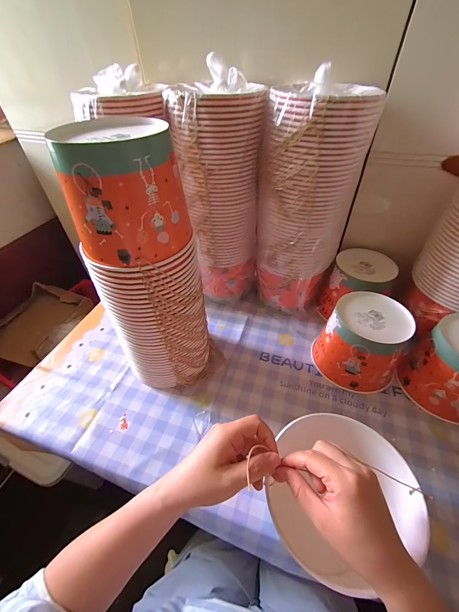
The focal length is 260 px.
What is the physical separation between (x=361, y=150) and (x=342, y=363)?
35.7 centimetres

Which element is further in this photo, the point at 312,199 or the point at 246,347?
the point at 246,347

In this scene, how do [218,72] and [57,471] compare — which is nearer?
[218,72]

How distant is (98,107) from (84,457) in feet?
1.878

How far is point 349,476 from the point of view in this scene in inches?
8.62

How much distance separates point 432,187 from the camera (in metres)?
0.669

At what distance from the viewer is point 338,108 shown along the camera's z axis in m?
0.359

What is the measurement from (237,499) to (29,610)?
248 millimetres

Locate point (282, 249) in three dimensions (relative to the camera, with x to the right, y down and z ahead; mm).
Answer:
(104, -111, 519)

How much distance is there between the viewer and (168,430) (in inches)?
18.29

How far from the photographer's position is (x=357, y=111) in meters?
0.360

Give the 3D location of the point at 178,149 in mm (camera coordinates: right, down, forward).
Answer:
(-88, -268, 453)

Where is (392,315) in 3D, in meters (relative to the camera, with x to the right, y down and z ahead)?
(0.300, 0.018, 0.483)

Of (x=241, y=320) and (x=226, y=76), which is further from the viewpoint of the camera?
(x=241, y=320)

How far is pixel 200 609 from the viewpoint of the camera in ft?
1.201

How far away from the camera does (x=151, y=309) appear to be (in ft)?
1.242

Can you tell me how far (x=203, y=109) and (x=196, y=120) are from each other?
0.018m

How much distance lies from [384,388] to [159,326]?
1.463ft

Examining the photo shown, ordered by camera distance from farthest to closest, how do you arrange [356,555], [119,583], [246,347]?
[246,347] > [119,583] > [356,555]

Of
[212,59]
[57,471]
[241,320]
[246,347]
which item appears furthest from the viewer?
[57,471]

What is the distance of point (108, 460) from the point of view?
0.430 meters

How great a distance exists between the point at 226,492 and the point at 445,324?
466 millimetres

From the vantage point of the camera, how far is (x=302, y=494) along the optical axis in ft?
0.779
